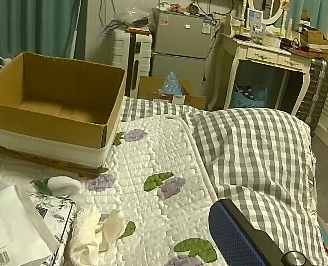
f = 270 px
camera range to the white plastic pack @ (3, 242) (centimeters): 19
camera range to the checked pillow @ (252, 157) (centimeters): 41
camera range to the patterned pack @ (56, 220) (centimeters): 27
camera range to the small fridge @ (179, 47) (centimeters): 181
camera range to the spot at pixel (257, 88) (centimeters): 219
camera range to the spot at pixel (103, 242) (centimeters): 30
